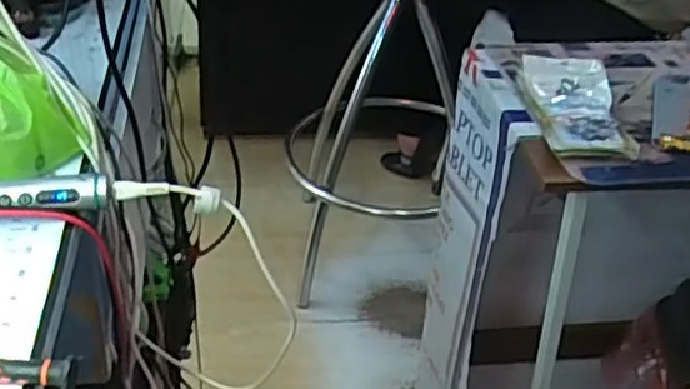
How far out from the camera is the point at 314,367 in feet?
4.605

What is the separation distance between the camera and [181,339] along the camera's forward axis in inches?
41.19

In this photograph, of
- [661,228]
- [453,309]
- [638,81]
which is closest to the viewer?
[638,81]

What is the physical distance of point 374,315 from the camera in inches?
59.11

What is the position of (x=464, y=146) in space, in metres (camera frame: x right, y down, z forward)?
(0.144, -0.058, 0.934)

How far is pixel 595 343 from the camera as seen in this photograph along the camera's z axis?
123.5 cm

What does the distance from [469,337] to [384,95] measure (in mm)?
859

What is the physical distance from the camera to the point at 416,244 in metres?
1.694

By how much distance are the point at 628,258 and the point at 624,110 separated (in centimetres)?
40.9

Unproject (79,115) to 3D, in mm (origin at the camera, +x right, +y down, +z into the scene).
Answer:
(-188, -56, 537)

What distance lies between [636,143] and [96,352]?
52.9cm

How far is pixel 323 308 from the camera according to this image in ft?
4.944

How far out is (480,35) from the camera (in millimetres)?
1643

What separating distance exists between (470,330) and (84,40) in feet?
1.829

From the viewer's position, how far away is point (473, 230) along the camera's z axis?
3.053ft

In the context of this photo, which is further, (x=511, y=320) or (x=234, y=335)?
(x=234, y=335)

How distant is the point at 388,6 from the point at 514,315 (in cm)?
57.4

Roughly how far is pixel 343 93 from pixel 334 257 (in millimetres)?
358

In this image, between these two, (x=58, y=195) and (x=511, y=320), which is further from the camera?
(x=511, y=320)

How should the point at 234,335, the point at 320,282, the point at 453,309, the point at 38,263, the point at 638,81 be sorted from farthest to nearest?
the point at 320,282 > the point at 234,335 > the point at 453,309 > the point at 638,81 > the point at 38,263

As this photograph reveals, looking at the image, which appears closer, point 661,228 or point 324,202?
point 661,228

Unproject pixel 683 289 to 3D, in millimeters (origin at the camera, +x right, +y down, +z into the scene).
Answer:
(493, 138, 1145)

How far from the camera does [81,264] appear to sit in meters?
0.579
